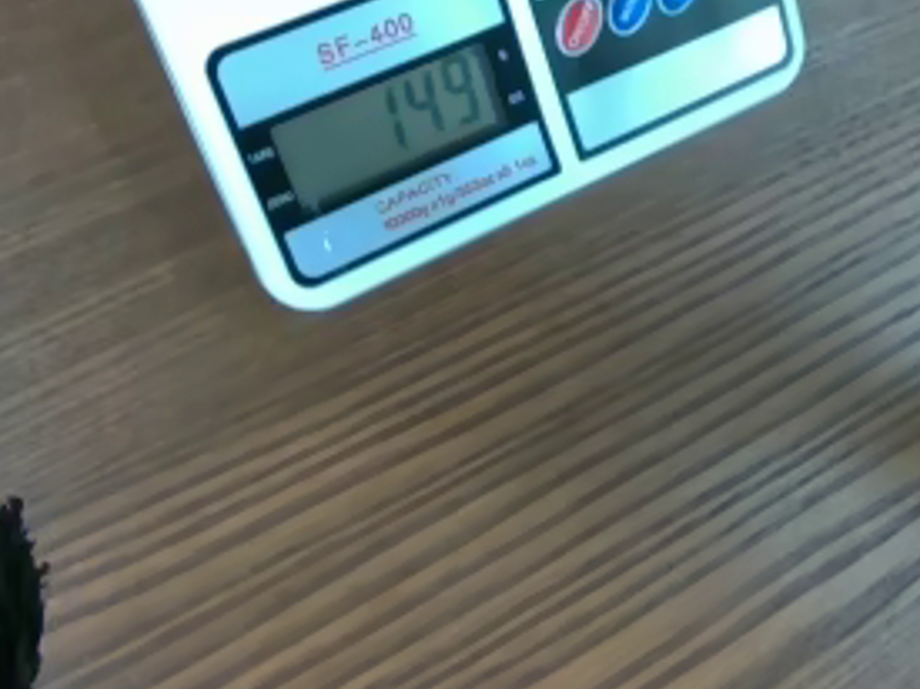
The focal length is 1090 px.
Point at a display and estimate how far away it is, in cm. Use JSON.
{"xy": [389, 125], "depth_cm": 24.0}
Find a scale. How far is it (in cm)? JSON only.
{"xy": [456, 28], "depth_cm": 24.3}
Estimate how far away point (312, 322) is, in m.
0.254
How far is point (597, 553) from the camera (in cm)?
29.0
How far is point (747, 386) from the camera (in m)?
0.306
